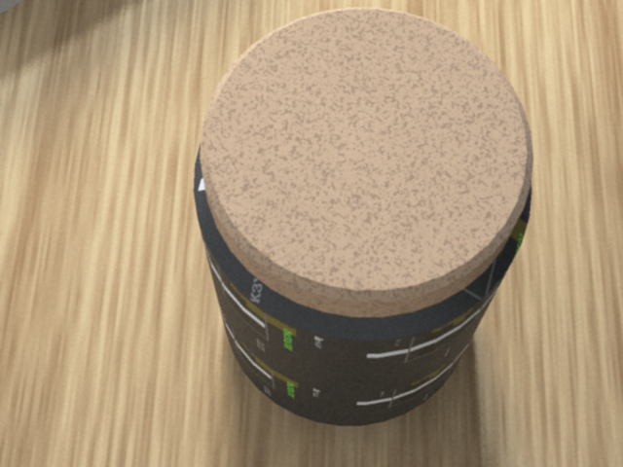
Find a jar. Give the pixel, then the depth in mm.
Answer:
(359, 208), 225 mm

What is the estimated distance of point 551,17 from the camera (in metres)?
0.395

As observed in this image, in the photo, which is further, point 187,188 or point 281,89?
point 187,188

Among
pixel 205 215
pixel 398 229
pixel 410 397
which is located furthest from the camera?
pixel 410 397

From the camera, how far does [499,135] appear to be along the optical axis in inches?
9.18

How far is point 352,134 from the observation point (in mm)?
233

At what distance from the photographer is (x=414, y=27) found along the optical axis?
245 millimetres

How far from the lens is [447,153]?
0.758ft

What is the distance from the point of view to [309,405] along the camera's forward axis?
305 millimetres

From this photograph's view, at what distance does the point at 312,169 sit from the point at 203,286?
0.130 m

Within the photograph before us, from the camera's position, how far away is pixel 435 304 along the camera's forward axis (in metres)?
0.233

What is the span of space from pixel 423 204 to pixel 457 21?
189mm

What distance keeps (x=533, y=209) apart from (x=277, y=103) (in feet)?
0.512

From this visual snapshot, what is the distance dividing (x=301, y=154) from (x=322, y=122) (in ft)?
0.033

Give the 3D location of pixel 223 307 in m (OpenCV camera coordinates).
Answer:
(-0.026, 0.022, 0.284)

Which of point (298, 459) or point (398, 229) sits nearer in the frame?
point (398, 229)

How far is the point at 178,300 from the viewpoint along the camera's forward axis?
0.346m

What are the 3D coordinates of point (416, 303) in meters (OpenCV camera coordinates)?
(0.024, 0.016, 0.224)
